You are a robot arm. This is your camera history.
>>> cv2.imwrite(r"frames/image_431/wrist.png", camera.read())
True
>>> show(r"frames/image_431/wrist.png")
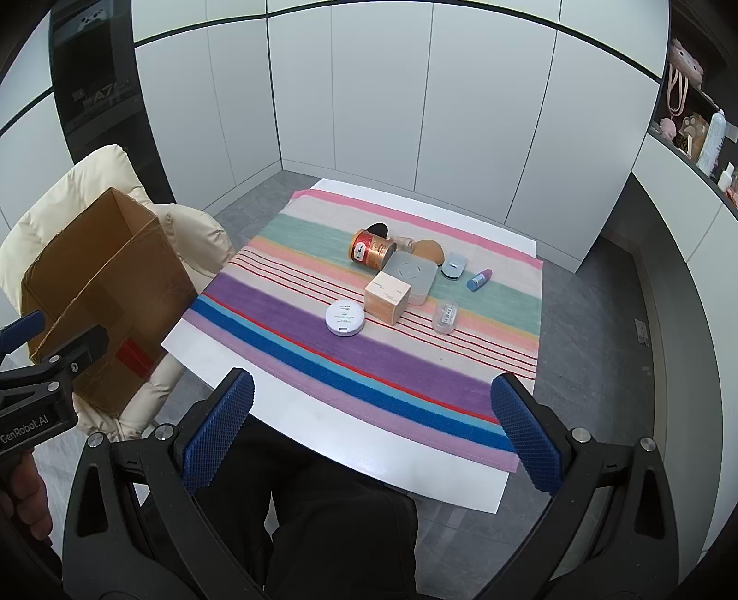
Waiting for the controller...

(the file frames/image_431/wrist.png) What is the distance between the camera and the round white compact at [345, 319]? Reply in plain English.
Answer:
Close to 39.6 centimetres.
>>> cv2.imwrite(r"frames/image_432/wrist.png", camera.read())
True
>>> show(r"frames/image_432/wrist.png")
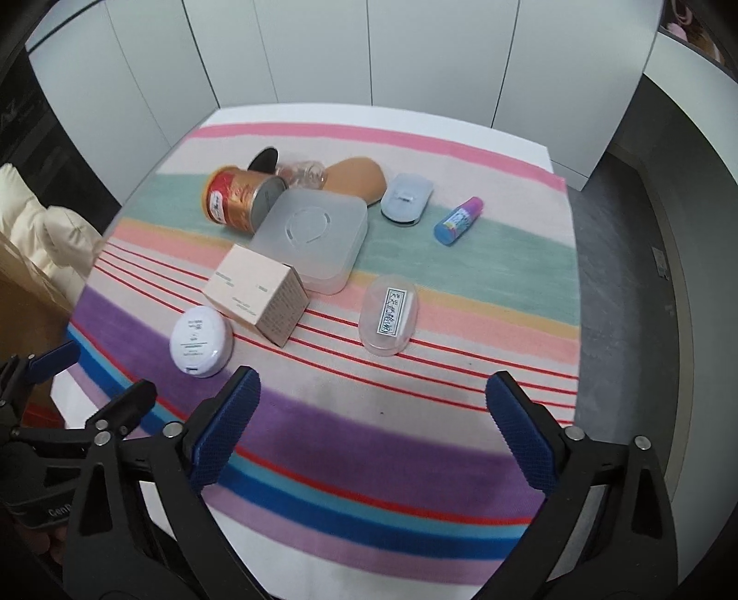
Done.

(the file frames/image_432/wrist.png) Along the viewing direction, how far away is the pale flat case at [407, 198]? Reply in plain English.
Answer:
Close to 24.1 centimetres.
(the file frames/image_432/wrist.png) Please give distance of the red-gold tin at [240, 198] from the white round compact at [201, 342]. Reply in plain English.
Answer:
Roughly 11.5 centimetres in a straight line.
